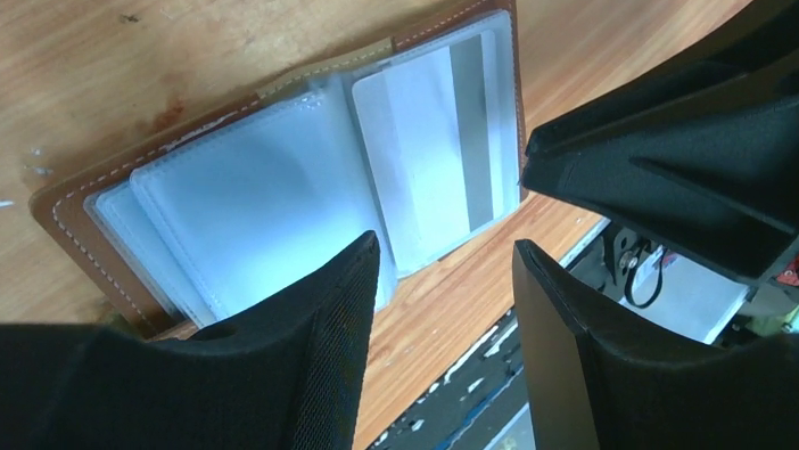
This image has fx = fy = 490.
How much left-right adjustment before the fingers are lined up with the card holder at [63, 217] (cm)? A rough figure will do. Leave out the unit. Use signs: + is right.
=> -10
